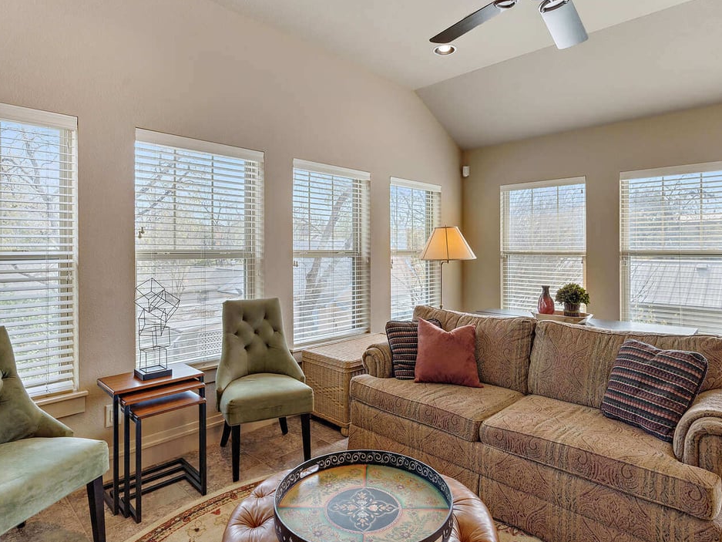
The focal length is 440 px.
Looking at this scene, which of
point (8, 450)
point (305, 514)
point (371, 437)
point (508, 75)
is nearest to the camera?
point (305, 514)

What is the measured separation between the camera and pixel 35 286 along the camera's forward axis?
245 centimetres

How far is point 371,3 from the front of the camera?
9.88 ft

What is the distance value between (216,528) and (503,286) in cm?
400

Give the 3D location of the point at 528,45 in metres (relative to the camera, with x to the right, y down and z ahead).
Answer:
(1.39, -1.87, 3.62)

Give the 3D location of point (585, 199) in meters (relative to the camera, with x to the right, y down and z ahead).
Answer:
(2.33, -0.75, 4.58)

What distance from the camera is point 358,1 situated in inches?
118

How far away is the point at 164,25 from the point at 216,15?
421mm

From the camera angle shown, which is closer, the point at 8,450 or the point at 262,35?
the point at 8,450

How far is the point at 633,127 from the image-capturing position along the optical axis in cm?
426

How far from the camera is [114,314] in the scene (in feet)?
8.89

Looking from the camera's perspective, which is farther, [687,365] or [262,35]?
[262,35]

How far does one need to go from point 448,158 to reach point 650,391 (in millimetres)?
3711

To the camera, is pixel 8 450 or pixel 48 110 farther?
pixel 48 110

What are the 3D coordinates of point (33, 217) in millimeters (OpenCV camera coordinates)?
(-1815, -301, 2414)

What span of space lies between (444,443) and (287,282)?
1796mm

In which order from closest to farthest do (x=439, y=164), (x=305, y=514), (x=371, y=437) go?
1. (x=305, y=514)
2. (x=371, y=437)
3. (x=439, y=164)

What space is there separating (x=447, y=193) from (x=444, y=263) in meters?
0.84

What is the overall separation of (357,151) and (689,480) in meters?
3.37

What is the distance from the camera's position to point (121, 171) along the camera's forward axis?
2689 millimetres

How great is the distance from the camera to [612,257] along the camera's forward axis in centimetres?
441

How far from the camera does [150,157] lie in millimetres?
2859

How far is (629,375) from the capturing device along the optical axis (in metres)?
2.27
